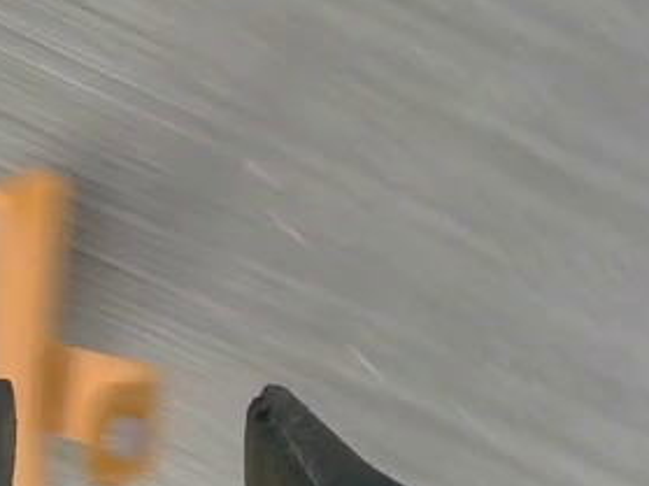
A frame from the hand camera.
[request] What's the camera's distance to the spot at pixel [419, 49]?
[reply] 32.3 cm.
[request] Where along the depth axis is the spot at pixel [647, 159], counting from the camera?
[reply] 34.2 cm.
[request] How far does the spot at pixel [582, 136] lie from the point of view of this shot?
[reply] 33.6 cm.
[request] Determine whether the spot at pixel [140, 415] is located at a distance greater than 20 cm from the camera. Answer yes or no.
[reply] Yes.
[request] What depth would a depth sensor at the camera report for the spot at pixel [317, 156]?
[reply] 31.5 cm.
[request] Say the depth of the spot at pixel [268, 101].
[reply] 31.1 cm.
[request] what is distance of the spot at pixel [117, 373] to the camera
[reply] 30.0 cm.
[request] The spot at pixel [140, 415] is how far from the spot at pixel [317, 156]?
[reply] 9.6 cm.
